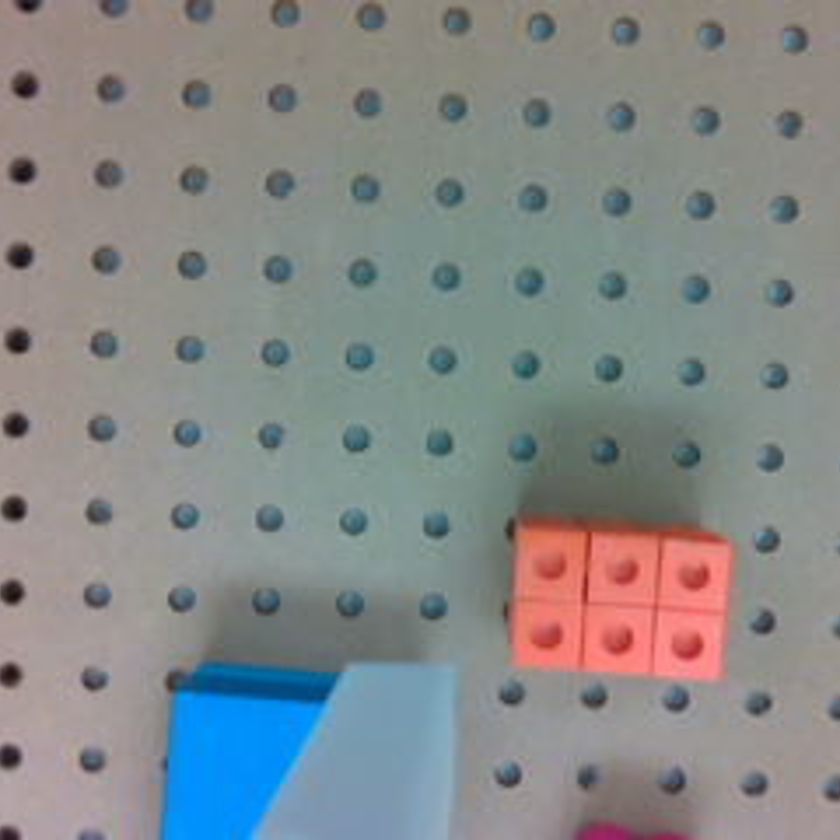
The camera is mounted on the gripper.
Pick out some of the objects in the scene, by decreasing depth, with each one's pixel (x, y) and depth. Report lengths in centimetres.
blue block: [236, 733]; 29.1 cm
orange cube block: [694, 572]; 28.9 cm
orange cube block: [687, 645]; 28.8 cm
orange cube block: [617, 638]; 28.8 cm
orange cube block: [544, 635]; 28.7 cm
orange cube block: [551, 554]; 28.7 cm
orange cube block: [624, 554]; 28.4 cm

